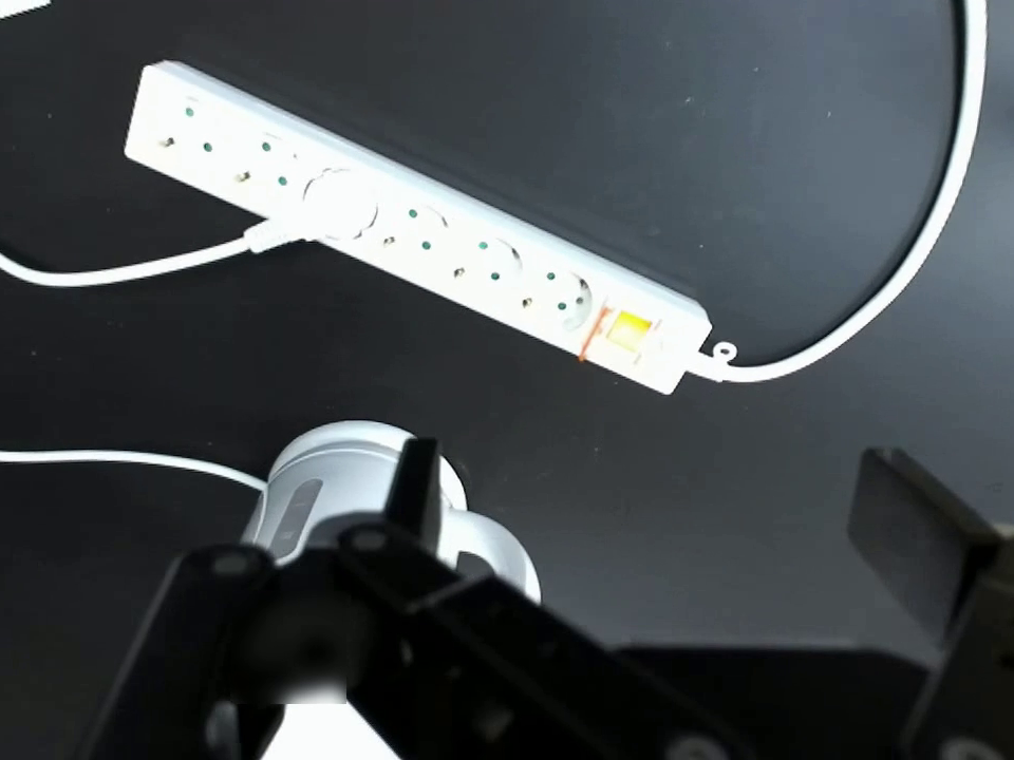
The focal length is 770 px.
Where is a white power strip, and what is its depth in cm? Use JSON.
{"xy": [213, 138], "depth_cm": 41.0}
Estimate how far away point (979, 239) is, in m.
0.444
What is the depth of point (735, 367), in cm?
47.7
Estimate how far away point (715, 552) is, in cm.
54.6
